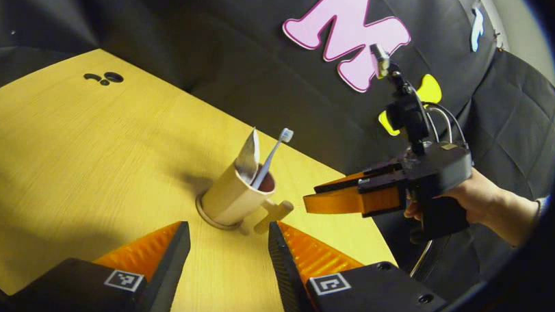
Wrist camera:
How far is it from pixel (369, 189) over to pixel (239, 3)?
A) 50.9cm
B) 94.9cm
A
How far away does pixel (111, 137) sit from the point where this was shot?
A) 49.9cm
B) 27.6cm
B
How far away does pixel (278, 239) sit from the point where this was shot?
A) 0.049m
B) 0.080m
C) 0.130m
C
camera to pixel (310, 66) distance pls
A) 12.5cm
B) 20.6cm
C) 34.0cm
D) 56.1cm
D
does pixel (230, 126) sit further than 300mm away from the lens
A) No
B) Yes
B
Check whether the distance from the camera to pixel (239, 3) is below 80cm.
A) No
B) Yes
B
